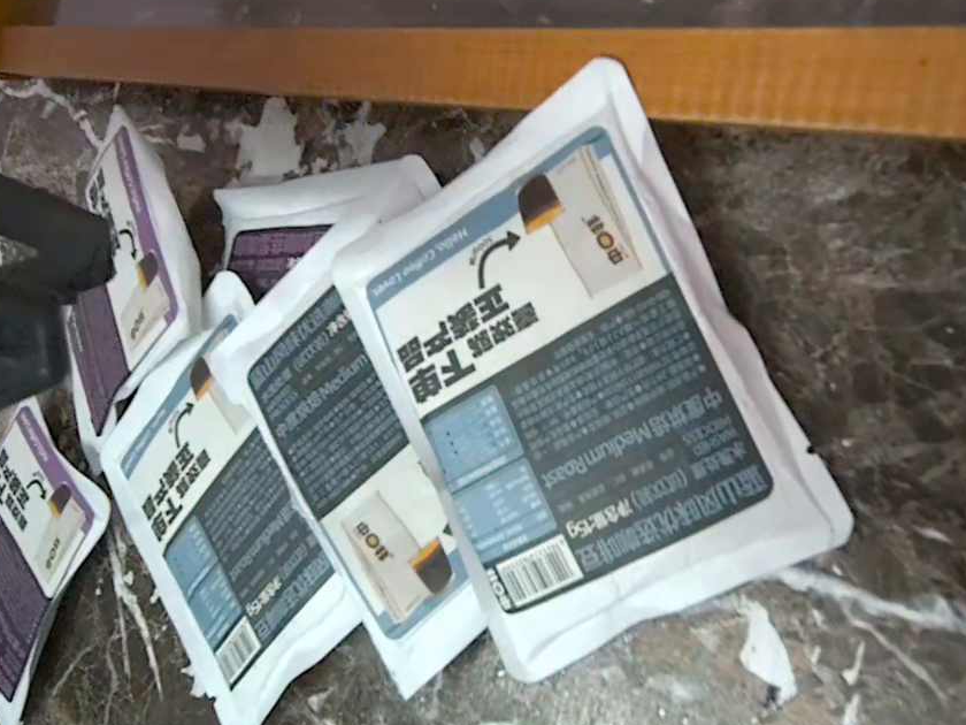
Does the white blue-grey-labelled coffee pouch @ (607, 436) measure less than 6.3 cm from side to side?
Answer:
no
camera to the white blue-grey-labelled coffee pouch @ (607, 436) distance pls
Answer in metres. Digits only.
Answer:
0.190
